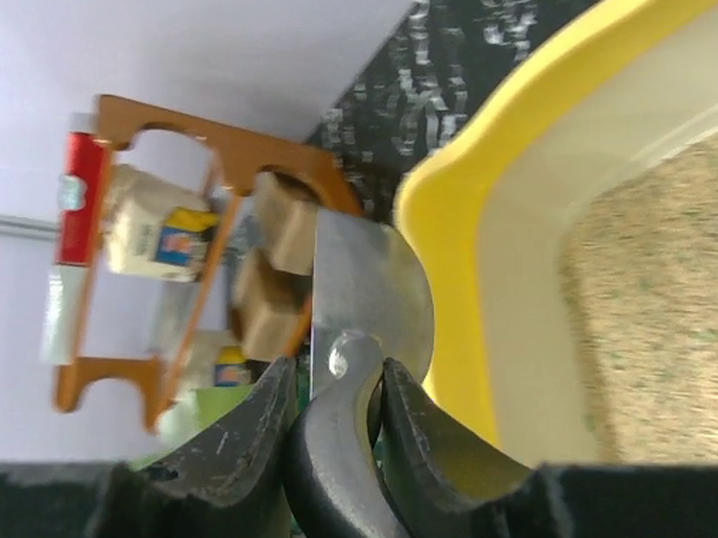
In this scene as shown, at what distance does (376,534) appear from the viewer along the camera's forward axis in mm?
81

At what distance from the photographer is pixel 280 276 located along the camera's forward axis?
31.85 inches

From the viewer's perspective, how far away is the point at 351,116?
0.760 m

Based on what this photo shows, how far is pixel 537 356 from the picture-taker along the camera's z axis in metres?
0.375

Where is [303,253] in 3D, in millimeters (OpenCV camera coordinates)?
(-74, -20, 734)

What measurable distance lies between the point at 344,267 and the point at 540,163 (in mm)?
233

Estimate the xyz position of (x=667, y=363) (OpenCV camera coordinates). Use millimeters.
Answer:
(184, 56, 327)

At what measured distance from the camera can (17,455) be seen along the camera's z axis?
92.3 cm

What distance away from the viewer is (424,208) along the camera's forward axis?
1.075ft

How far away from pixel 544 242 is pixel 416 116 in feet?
0.902

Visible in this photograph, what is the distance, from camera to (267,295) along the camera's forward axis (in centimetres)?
76.7

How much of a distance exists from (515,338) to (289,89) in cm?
53.9

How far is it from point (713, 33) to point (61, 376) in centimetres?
88.3

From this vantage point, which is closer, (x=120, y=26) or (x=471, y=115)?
(x=471, y=115)

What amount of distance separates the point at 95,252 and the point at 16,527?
71.8cm

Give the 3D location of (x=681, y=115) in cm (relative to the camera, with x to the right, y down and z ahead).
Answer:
(18.7, -8.9, 32.7)

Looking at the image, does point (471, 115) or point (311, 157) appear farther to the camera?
point (311, 157)

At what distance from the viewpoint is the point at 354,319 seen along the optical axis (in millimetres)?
165

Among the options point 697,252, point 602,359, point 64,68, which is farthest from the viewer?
point 64,68

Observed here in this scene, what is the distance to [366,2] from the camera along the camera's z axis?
0.652 m

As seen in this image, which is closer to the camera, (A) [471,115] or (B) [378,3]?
(A) [471,115]

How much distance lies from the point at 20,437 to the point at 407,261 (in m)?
1.010

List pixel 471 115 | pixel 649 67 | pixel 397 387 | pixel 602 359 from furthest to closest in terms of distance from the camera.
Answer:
pixel 471 115 → pixel 602 359 → pixel 649 67 → pixel 397 387
